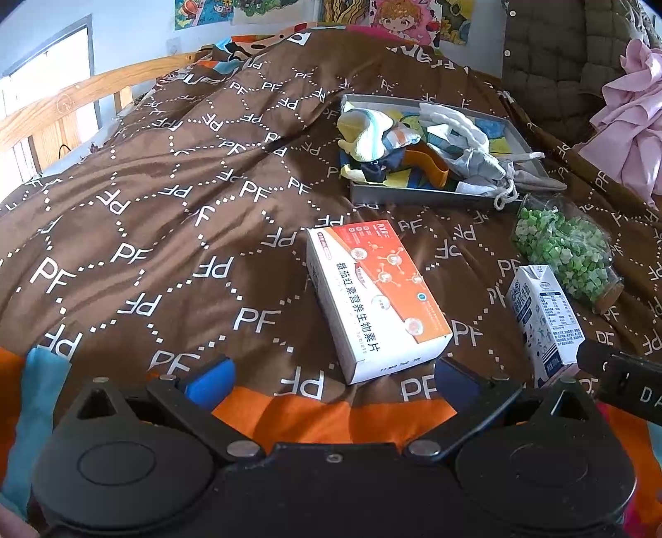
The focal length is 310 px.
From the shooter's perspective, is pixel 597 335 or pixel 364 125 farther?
pixel 364 125

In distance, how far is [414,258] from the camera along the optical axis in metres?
0.312

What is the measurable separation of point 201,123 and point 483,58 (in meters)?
1.062

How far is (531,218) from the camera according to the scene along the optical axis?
1.056 feet

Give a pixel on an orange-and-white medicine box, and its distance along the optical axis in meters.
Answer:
(377,298), 0.229 meters

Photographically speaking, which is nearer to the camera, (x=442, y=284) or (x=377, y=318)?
(x=377, y=318)

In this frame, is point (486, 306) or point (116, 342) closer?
point (116, 342)

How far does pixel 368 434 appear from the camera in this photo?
0.632 ft

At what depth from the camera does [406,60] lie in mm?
545

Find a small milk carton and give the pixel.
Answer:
[542,323]

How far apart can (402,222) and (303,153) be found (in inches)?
7.47

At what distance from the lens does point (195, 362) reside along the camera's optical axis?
196 mm

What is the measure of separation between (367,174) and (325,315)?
0.224 m

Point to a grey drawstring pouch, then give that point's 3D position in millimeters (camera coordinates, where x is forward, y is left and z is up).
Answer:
[484, 166], at (374, -210, 167)

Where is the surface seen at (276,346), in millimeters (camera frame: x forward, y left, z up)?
(223, 43, -45)

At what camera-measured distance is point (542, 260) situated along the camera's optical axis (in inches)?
11.49

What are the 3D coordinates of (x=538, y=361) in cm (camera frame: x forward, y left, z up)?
(23.1, -18.4, -6.9)

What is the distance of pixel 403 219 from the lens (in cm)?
38.3

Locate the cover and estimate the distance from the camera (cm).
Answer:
(166, 232), 26.8 cm

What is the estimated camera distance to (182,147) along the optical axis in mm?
329

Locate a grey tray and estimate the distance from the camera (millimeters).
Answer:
(418, 198), 396 millimeters

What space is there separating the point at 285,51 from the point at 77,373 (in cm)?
67.9
